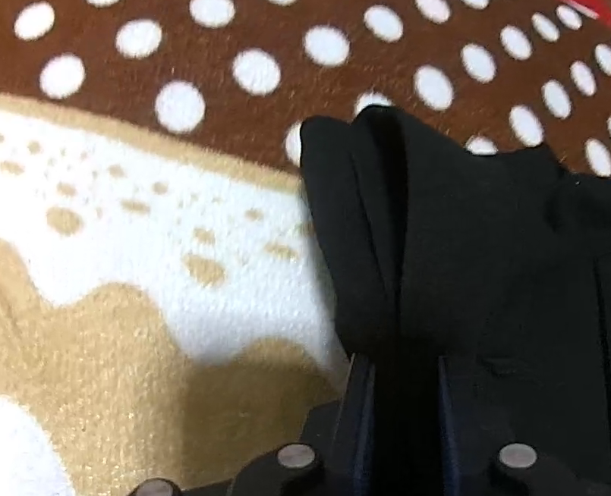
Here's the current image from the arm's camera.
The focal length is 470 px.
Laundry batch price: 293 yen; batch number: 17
**What depth would a depth sensor at the camera report for point (371, 70) (meters)? Tell me briefly.**
Roughly 0.239 m.

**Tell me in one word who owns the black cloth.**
Unknown

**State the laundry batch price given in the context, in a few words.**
293 yen

**I'd like to know how much farther the brown polka-dot fleece blanket at (123, 26) is than point (376, 209) from where the camera is. In meters, please. Use a full sentence.**
The brown polka-dot fleece blanket at (123, 26) is 0.054 m farther back.

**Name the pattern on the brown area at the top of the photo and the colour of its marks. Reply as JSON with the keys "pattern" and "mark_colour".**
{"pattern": "polka dots", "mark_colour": "white"}

**Determine whether point (461, 315) is positioned farther from the camera than point (473, 112).**
No

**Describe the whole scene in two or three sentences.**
A piece of black fabric lies folded or bunched on a soft, patterned cloth in brown, tan and white. Dark gripper parts with round, light-coloured fastener heads are visible along the bottom edge, in front of the black fabric.

